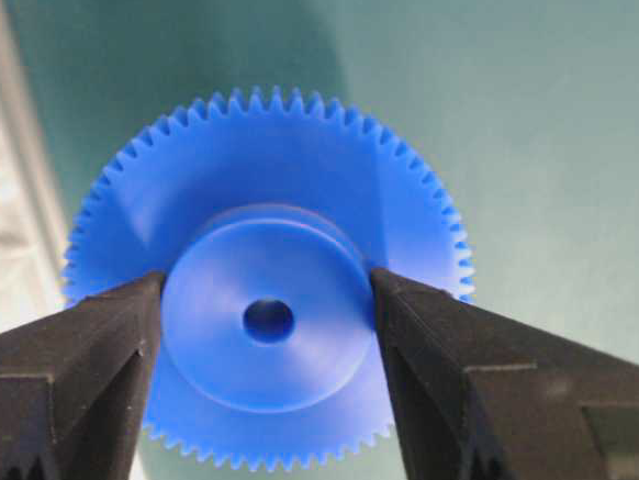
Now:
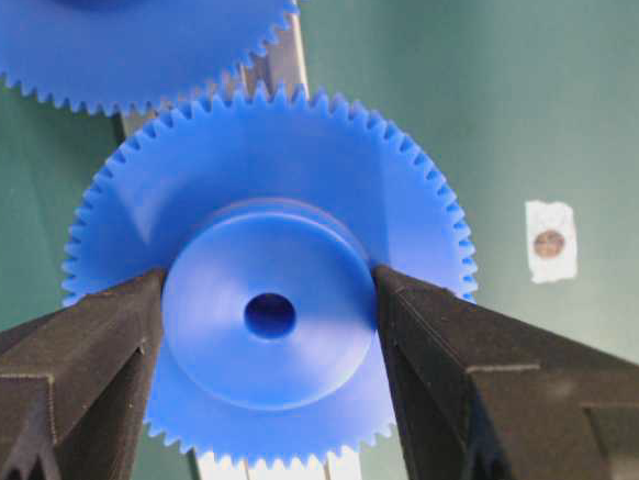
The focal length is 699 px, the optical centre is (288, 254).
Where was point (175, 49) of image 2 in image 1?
out of view
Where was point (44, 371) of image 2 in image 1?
on the gripper
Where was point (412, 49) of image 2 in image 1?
[130, 15]
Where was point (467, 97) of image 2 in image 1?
[197, 64]
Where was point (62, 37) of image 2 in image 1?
out of view
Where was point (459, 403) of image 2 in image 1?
on the gripper
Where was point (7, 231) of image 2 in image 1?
out of view
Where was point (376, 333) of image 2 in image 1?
moved
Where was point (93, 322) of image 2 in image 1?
on the gripper
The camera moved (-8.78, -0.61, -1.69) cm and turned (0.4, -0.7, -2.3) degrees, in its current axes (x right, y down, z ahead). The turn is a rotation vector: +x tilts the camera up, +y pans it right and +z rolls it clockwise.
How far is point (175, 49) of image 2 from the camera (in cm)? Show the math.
Same point in image 1: out of view, so can't triangulate
Estimated depth ~ 19.1 cm
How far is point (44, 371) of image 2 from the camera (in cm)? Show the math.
Same point in image 1: it moves with the camera, so can't triangulate
Estimated depth ~ 9.8 cm
